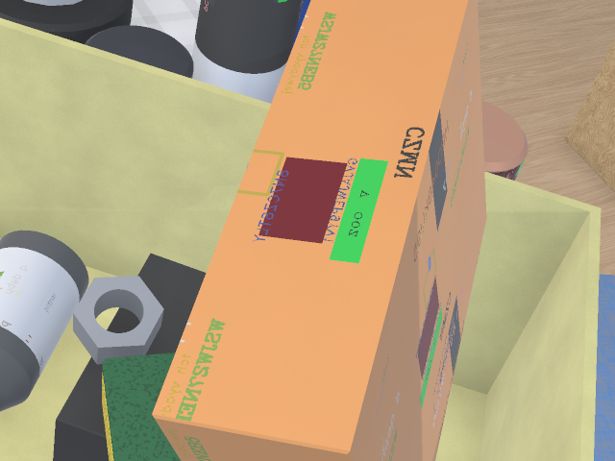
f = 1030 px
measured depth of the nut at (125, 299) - 525 millimeters.
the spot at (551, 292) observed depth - 576 millimeters.
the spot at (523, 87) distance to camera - 2206 millimeters.
